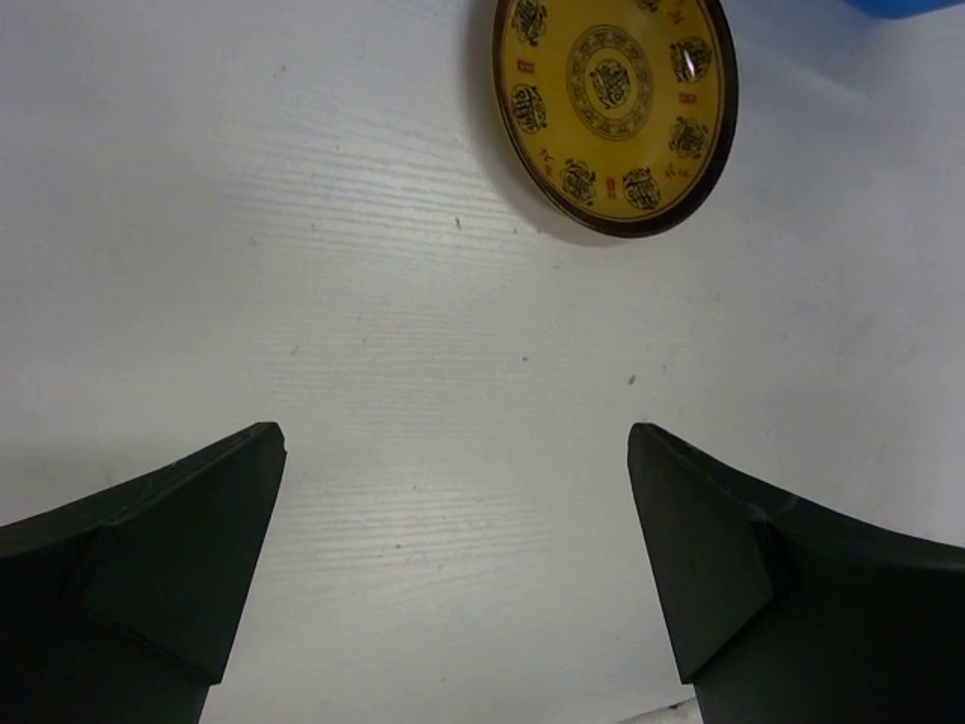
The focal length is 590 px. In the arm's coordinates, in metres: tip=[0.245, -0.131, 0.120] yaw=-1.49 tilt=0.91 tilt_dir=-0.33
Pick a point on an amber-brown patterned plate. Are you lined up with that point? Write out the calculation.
Amber-brown patterned plate: at (618, 89)
Spot straight below the gripper: (349, 391)
Gap right in the image: about 0.137 m
Gap up in the image: about 0.146 m
Image right, in the arm's axes = (cos(yaw), sin(yaw)) = (cos(-1.49), sin(-1.49)) = (0.081, -0.997)
Image up, in the arm's axes = (-sin(yaw), cos(yaw)) = (0.997, 0.081)
Move = gap right * image right + gap up * image up = 0.137 * (0.081, -0.997) + 0.146 * (0.997, 0.081) = (0.157, -0.125) m
Goal = tip + move = (0.245, -0.131) + (0.157, -0.125) = (0.402, -0.256) m
Distance to move = sqrt(0.157^2 + (-0.125)^2) = 0.201 m
Lined up (within 0.02 m)? 0.201 >= 0.02, so no
